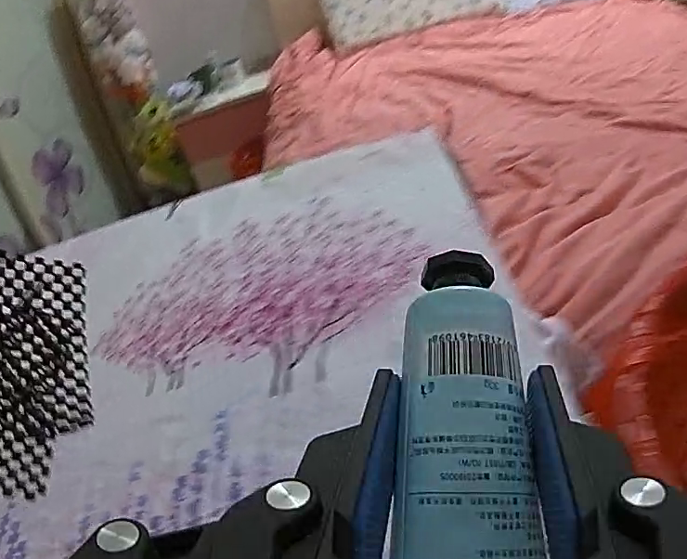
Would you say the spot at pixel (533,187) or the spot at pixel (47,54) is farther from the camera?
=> spot at pixel (47,54)
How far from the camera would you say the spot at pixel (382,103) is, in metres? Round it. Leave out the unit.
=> 1.4
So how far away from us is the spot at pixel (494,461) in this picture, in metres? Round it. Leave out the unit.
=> 0.1
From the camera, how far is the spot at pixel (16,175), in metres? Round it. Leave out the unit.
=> 1.6
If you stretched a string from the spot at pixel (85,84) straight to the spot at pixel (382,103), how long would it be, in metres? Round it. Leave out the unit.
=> 1.5
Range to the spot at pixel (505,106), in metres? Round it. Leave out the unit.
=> 1.2
